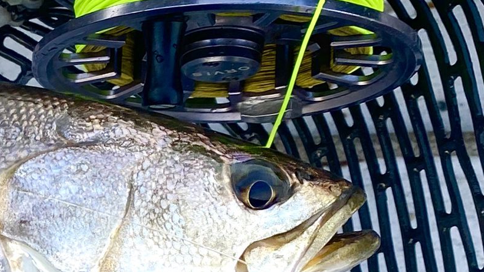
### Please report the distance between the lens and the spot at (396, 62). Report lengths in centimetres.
30.8

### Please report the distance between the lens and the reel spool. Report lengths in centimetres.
29.1

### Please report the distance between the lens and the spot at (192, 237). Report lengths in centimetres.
28.0

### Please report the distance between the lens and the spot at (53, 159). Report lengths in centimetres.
28.4

